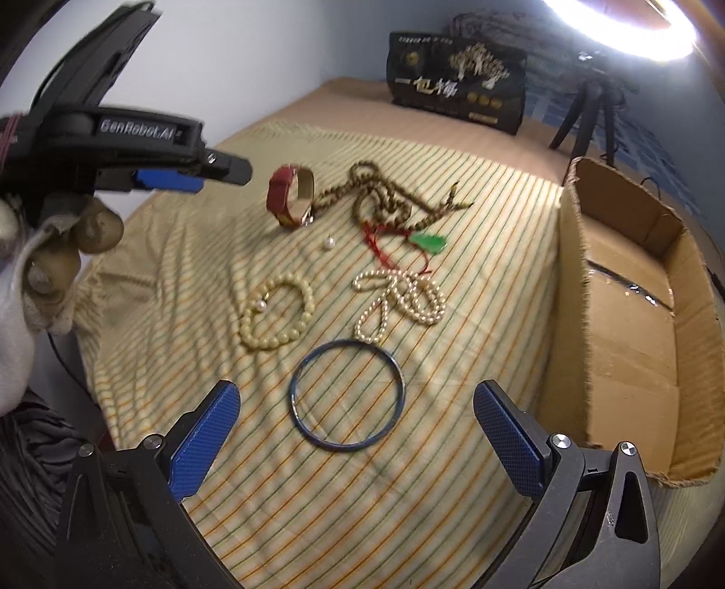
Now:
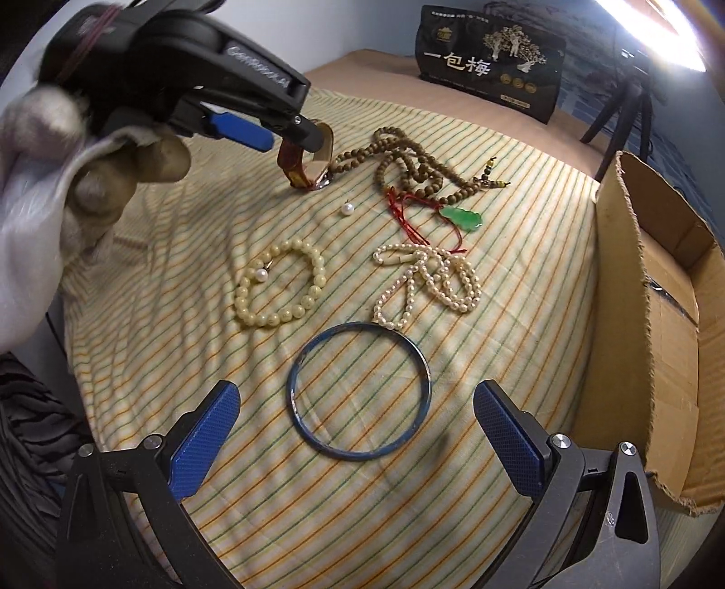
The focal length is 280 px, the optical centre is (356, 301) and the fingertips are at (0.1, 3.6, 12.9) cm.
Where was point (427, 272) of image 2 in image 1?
[398, 294]
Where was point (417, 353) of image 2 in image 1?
[391, 361]
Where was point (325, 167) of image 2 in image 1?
[308, 205]
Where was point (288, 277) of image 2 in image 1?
[283, 306]
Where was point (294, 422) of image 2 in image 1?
[296, 424]
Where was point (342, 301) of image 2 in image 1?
[329, 323]
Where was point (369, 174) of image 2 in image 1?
[347, 209]
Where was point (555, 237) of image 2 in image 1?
[516, 248]
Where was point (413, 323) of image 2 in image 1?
[388, 337]
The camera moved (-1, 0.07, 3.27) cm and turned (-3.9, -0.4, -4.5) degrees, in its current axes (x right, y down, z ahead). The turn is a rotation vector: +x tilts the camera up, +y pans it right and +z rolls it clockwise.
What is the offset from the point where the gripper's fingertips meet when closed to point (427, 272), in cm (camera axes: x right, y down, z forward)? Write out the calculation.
In image 1: (398, 294)
Lens distortion: too large to triangulate
Depth ≈ 15.8 cm
Right of the camera = (x − centre x) × depth ÷ focal length = (427 − 356) × 15.8 ÷ 280 = 4.0 cm
Down from the camera = (y − centre y) × depth ÷ focal length = (272 − 301) × 15.8 ÷ 280 = -1.6 cm
Offset = (right, down, depth) − fingertips = (4.0, -1.6, 15.8) − (0.1, 3.6, 12.9) = (3.9, -5.2, 2.9) cm
Would closing now pinch that exact spot? no
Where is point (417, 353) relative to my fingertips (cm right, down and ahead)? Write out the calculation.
In image 1: (391, 361)
Lens distortion: small
With the camera's turn undone = (391, 361) rotated by (3.9, 0.4, 4.5) degrees = (389, 344)
Disparity in x = 389 − 417 = -28 px
Pixels from centre = 389 − 356 = 33 px
Depth = (focal length × move right − pixels from centre × move ahead) ÷ disparity = (280 × (-1) − 33 × 3.27) ÷ (-28) = (-280 − 107.91) ÷ (-28) = -387.91 ÷ (-28) = 13.9 cm
Right of the camera = (x − centre x) × depth ÷ focal length = (417 − 356) × 13.9 ÷ 280 = 3.0 cm
Down from the camera = (y − centre y) × depth ÷ focal length = (353 − 301) × 13.9 ÷ 280 = 2.6 cm
Offset = (right, down, depth) − fingertips = (3.0, 2.6, 13.9) − (0.1, 3.6, 12.9) = (2.9, -1.0, 1.0) cm
Would closing now pinch that exact spot? maybe
